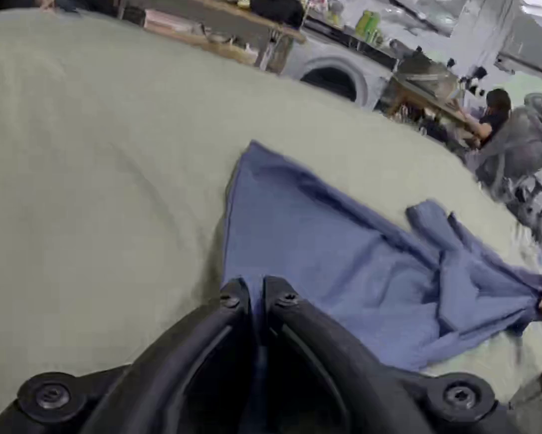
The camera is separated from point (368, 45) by 48.1 in.
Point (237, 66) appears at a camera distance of 33.6 in.
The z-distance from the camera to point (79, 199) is 9.1 in.
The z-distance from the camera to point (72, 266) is 7.5 in.
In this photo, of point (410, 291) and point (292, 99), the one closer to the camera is point (410, 291).
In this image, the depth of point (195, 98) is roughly 19.8 in.
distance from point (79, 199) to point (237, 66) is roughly 31.3 in
